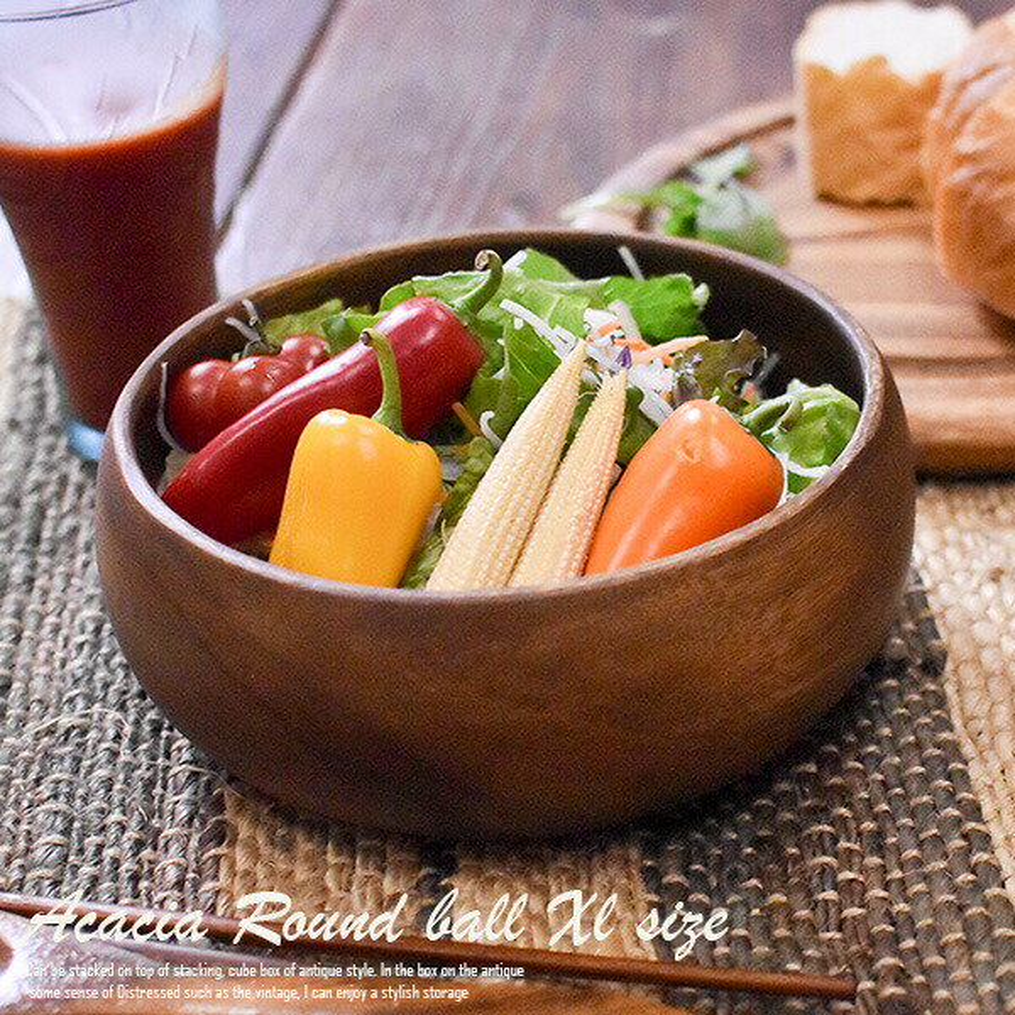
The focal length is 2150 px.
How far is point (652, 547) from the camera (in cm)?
61.2
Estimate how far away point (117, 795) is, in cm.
64.1
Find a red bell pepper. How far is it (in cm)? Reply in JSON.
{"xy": [342, 383], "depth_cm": 66.6}
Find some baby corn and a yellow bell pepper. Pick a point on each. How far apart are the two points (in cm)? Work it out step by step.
Baby corn: pixel (511, 488), depth ≈ 62.9 cm
Yellow bell pepper: pixel (357, 491), depth ≈ 62.2 cm
Difference in the image plane ≈ 4.5 cm
Depth difference = 62.9 - 62.2 = 0.7 cm
Total distance = sqrt(difference in the image plane^2 + depth difference^2) = sqrt(4.5^2 + 0.7^2) = 4.6 cm
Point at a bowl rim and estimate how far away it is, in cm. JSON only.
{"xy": [523, 592], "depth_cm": 55.5}
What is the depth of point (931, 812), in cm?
61.8
